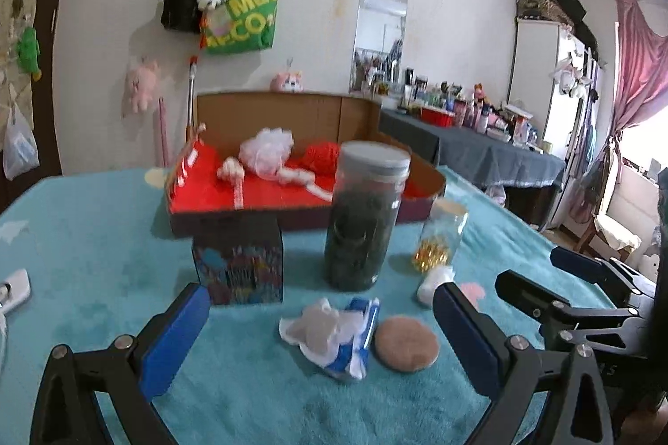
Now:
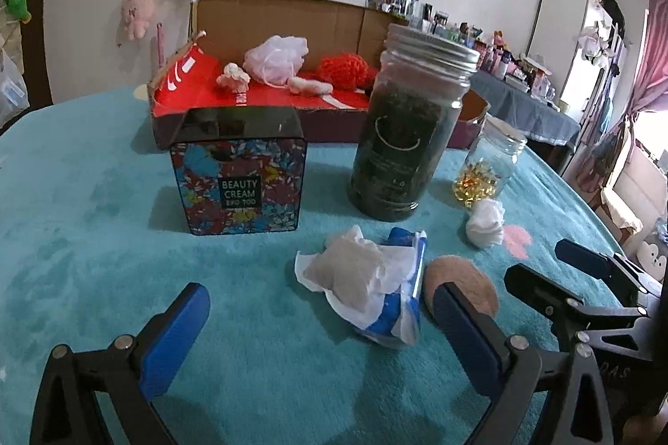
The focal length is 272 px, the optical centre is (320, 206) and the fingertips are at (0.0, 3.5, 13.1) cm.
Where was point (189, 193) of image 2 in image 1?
[205, 278]
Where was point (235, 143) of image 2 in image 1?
[235, 248]
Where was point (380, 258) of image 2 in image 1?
[337, 320]
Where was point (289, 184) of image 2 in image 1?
[274, 272]
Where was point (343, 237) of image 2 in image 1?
[314, 306]
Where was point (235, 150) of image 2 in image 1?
[235, 252]
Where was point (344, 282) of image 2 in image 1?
[313, 337]
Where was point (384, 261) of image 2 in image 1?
[339, 322]
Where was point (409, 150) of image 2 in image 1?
[360, 242]
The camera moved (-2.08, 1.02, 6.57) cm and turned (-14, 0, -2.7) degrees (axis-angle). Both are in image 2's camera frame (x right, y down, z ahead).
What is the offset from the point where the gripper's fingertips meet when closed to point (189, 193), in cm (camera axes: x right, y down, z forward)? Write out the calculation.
Same point in image 1: (205, 278)
Lens distortion: too large to triangulate
Depth by eye ≈ 13.3 cm
Right of the camera ≈ -7.0 cm
Down from the camera ≈ -0.7 cm
Offset = (right, down, depth) - fingertips = (-7.0, -0.7, 13.3) - (0.0, 3.5, 13.1) = (-7.0, -4.2, 0.2) cm
Between the fingers? no
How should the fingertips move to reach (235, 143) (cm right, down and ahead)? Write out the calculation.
Same point in image 1: (235, 248)
Lens distortion: too large to triangulate
Depth by eye ≈ 12.0 cm
Right of the camera ≈ -4.0 cm
Down from the camera ≈ -3.0 cm
Offset = (right, down, depth) - fingertips = (-4.0, -3.0, 12.0) - (0.0, 3.5, 13.1) = (-4.0, -6.5, -1.1) cm
Between the fingers? no
